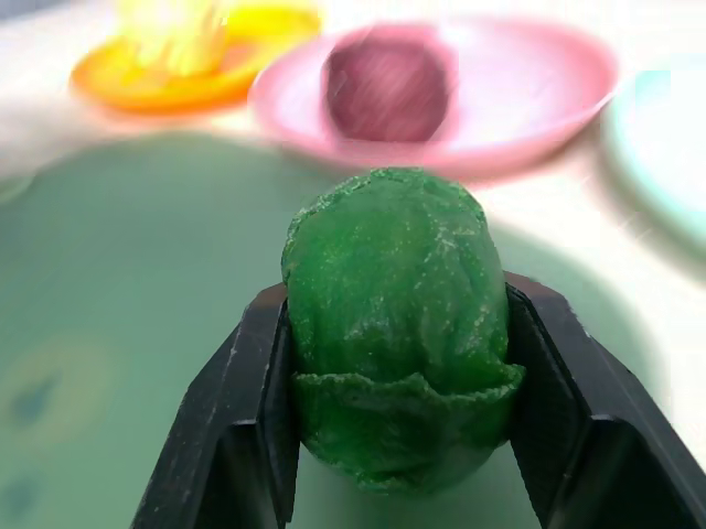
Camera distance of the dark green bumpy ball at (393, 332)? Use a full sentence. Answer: The distance between the camera and the dark green bumpy ball at (393, 332) comes out to 6.2 centimetres.
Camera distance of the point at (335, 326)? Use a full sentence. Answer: The distance between the camera and the point at (335, 326) comes out to 6.5 centimetres.
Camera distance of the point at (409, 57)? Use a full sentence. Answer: The distance between the camera and the point at (409, 57) comes out to 17.7 centimetres.
